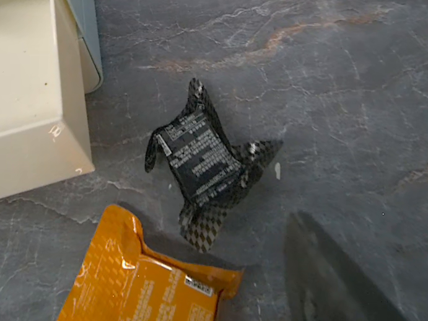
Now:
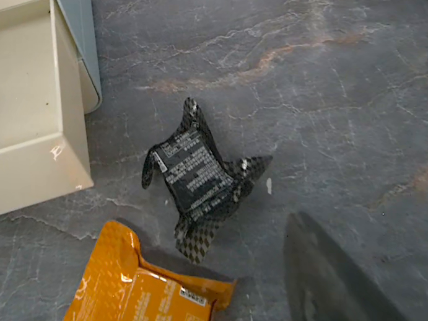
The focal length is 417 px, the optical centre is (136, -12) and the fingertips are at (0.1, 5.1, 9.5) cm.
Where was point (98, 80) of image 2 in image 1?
[99, 59]
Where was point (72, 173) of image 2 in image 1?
[72, 157]
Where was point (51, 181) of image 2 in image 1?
[50, 165]
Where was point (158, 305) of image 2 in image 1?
[162, 294]
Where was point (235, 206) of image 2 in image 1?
[243, 192]
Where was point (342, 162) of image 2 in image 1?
[354, 147]
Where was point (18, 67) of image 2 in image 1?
[14, 44]
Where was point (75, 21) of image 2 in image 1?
out of view
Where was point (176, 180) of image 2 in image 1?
[181, 164]
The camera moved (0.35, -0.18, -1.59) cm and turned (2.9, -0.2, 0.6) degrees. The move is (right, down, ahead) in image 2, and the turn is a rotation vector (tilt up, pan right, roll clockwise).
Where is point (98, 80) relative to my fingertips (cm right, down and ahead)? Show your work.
Match in image 1: (99, 59)
Lens distortion: small
With the camera's turn undone = (99, 59) rotated by (-2.9, 0.2, -0.6) degrees = (101, 81)
Shift in x = 101 − 98 = 3 px, too small to triangulate
Depth ≈ 31.2 cm
Right of the camera ≈ -2.8 cm
Down from the camera ≈ 6.4 cm
Offset = (right, down, depth) − fingertips = (-2.8, 6.4, 31.2) − (0.1, 5.1, 9.5) = (-2.9, 1.3, 21.7) cm
If I closed now, would that point be between the fingertips? no
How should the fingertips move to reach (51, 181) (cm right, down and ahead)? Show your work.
Match in image 1: (50, 165)
Lens distortion: small, but non-square pixels can throw off triangulation
Depth ≈ 20.2 cm
Right of the camera ≈ -4.2 cm
Down from the camera ≈ 8.7 cm
Offset = (right, down, depth) − fingertips = (-4.2, 8.7, 20.2) − (0.1, 5.1, 9.5) = (-4.3, 3.6, 10.7) cm
If I closed now, would that point be between the fingertips? no
